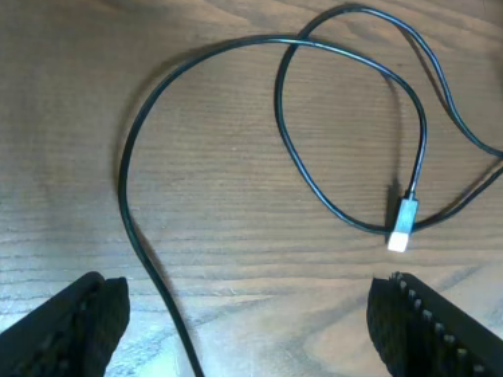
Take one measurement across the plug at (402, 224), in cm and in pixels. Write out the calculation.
Actual span ~ 4.4 cm
Edge pixels: (395, 251), (412, 195)
Span in pixels = sqrt((412 - 395)**2 + (251 - 195)**2) = 59 px
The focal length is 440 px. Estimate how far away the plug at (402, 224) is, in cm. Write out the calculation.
Depth = focal length * actual span / span in pixels = 440 * 4.4 / 59 = 32.8 cm
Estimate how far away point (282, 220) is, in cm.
29.2
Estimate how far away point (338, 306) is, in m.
0.305
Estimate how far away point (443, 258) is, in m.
0.346
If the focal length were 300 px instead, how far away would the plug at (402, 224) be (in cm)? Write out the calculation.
Depth = focal length * actual span / span in pixels = 300 * 4.4 / 59 = 22.4 cm
